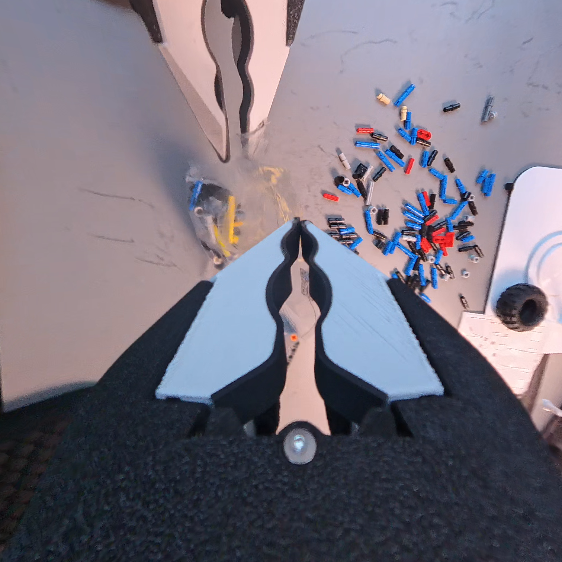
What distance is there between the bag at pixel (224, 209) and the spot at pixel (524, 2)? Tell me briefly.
34.9 centimetres or so.
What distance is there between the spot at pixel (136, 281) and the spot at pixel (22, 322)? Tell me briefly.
9.9 centimetres or so.
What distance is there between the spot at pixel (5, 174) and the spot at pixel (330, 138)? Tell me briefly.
26.8 centimetres or so.
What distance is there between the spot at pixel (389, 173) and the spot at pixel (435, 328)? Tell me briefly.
24.7 centimetres or so.
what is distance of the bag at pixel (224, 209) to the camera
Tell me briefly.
22.0 centimetres or so.
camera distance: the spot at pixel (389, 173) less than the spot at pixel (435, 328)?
no
